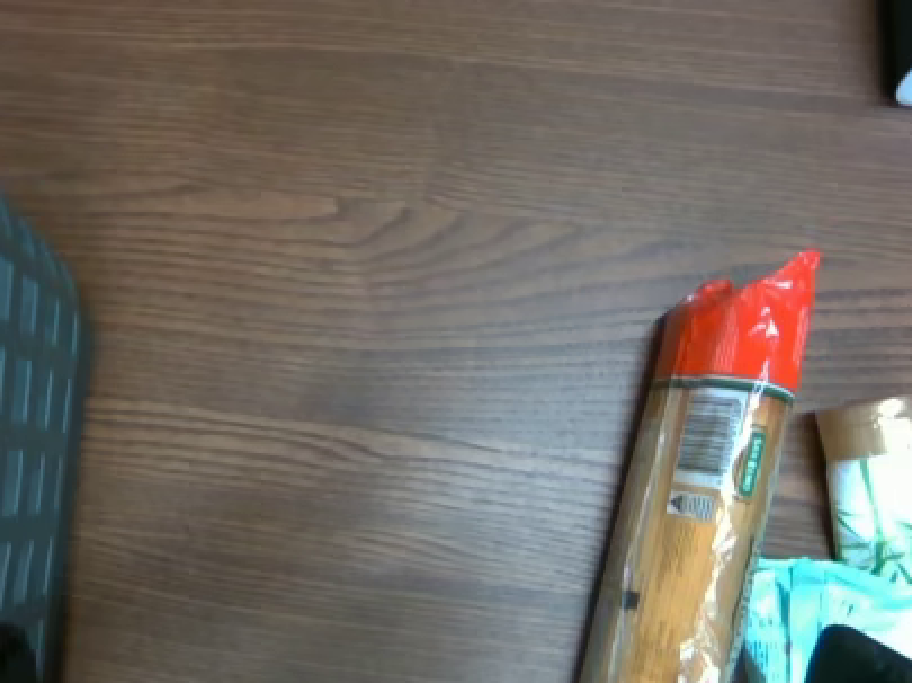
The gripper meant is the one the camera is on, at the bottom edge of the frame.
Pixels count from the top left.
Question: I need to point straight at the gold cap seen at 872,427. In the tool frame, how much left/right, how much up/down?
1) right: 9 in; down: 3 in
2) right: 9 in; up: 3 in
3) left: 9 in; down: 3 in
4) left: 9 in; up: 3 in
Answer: 1

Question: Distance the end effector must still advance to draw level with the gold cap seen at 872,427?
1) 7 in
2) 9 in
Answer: 2

